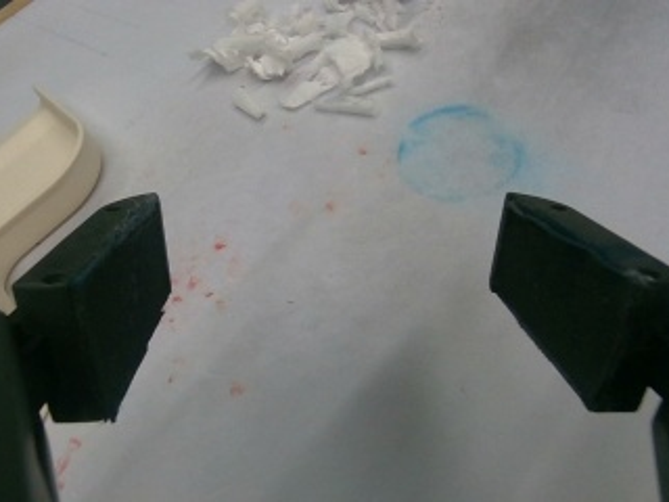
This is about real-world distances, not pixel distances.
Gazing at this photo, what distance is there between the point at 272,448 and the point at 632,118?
167mm

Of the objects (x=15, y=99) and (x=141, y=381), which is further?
(x=15, y=99)

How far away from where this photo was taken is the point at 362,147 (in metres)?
0.19

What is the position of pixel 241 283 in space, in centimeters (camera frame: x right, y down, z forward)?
(-3.4, 1.2, 16.4)

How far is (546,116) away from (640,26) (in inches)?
2.44

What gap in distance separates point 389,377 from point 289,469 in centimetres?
3.9

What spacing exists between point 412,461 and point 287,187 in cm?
11.1

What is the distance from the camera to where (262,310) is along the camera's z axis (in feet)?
0.51

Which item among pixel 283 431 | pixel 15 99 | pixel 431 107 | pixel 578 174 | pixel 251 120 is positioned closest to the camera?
pixel 283 431

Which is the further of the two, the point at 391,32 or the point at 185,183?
the point at 391,32

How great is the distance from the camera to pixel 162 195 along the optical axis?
19.8 centimetres

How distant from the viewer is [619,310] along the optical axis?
0.07m

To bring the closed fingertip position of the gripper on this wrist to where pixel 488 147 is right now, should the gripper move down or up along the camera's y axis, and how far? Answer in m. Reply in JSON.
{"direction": "up", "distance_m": 0.035}

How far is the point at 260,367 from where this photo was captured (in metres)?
0.14

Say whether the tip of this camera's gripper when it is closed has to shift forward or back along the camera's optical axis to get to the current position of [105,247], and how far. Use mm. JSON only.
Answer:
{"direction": "back", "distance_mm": 30}

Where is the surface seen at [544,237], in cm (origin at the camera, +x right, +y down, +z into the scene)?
(3.9, -0.2, 8.6)

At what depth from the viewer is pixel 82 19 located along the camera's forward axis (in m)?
0.32

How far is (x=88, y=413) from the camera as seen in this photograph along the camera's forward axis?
7.4 centimetres

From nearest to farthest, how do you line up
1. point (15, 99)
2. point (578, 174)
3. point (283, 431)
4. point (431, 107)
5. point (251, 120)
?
point (283, 431), point (578, 174), point (431, 107), point (251, 120), point (15, 99)

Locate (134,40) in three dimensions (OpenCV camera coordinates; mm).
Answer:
(-129, -135, 283)

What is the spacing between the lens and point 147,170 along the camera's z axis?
0.688 ft

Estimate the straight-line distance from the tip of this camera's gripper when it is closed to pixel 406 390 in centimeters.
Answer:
5.6

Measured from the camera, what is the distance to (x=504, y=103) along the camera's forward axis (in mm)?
185

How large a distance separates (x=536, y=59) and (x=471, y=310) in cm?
12.0

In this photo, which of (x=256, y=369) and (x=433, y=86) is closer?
(x=256, y=369)

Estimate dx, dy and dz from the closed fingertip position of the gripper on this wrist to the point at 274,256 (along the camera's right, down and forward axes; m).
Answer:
(-0.021, 0.006, 0.060)

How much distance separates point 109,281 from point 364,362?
84 mm
